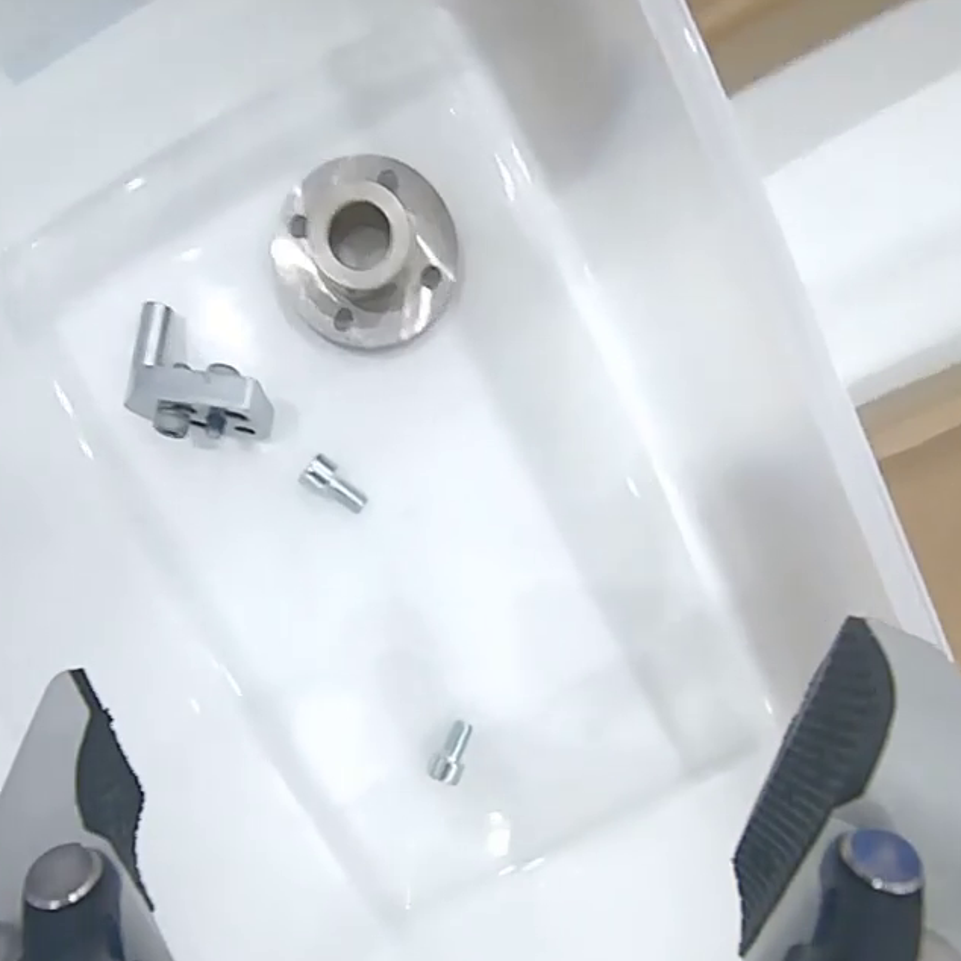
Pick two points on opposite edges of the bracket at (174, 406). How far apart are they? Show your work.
Actual size ≈ 2.6 cm
Opposite edges: (155, 429), (209, 365)
Apparent size = sqrt((209 - 155)^2 + (429 - 365)^2) = 84 px
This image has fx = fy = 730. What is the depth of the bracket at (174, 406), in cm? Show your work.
Depth = focal length * actual size / apparent size = 730 * 2.6 / 84 = 22.6 cm
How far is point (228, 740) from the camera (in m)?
0.261
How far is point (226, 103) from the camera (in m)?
0.221
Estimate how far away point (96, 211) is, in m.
0.226
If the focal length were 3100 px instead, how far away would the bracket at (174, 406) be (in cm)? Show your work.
Depth = focal length * actual size / apparent size = 3100 * 2.6 / 84 = 96.0 cm
